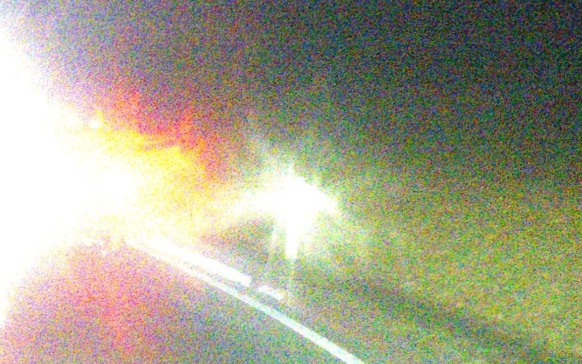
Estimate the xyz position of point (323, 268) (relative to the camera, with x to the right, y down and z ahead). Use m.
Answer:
(0.37, 0.96, 26.52)

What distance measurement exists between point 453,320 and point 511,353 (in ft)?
10.6

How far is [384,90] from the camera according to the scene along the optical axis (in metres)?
40.9

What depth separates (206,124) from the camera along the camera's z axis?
2929 cm

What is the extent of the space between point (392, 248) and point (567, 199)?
10.6ft

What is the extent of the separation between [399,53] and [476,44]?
6.82 meters

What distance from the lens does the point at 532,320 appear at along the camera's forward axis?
19.1 meters

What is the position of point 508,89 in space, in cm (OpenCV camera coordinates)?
(306, -130, 3345)

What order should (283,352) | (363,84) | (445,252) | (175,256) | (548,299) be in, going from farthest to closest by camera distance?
(363,84) → (175,256) → (445,252) → (548,299) → (283,352)

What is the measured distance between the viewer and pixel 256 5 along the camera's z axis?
59.6 metres

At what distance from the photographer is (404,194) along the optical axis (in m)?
31.2

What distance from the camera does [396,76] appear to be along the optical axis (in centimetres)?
4261

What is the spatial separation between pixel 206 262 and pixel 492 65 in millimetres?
7086

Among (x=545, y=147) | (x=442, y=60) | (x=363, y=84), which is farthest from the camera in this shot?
(x=363, y=84)

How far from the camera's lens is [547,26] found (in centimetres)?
3278

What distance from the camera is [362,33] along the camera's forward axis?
47.9m

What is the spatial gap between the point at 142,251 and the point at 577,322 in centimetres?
1189

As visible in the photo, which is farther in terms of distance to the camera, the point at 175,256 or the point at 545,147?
the point at 175,256

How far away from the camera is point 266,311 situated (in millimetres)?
21491

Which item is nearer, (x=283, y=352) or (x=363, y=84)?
(x=283, y=352)

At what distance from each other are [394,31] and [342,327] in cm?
2443

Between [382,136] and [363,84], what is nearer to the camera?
[382,136]

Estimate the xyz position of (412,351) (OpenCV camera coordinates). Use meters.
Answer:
(0.85, 1.18, 16.58)
